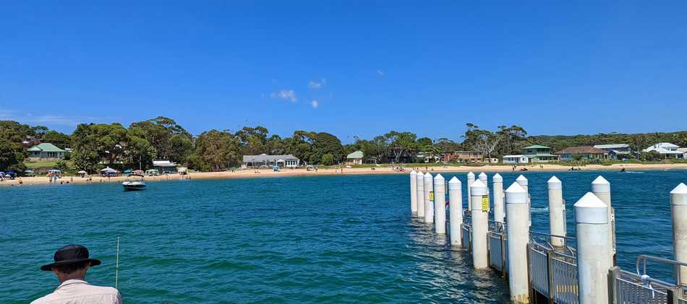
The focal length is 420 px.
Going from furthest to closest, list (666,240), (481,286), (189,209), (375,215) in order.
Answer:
(189,209)
(375,215)
(666,240)
(481,286)

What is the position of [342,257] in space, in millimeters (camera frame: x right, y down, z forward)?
(-43, 4150, 16625)

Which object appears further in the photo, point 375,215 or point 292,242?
point 375,215

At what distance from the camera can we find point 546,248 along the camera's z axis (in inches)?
374

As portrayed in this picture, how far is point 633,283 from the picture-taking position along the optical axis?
22.4 ft

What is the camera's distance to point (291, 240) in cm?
2033

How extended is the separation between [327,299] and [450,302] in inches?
132

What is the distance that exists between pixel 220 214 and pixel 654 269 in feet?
86.4

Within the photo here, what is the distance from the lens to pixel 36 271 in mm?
15438

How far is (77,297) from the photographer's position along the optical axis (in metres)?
3.96

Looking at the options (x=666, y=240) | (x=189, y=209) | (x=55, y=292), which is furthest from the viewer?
(x=189, y=209)

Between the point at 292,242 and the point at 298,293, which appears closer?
the point at 298,293

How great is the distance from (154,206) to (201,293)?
30.8 metres

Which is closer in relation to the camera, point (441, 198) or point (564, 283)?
point (564, 283)

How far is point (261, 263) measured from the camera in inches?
627

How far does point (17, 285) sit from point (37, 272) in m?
1.72

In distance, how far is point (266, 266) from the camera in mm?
15445

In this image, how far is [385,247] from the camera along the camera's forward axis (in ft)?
59.4

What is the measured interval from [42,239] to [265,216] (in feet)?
41.6

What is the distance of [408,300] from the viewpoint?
37.6ft

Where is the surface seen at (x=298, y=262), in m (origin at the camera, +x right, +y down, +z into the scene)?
(-1.70, 4.16, 15.90)

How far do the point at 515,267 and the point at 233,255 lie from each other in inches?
449

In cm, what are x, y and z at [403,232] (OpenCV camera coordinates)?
(308, 409, 2155)
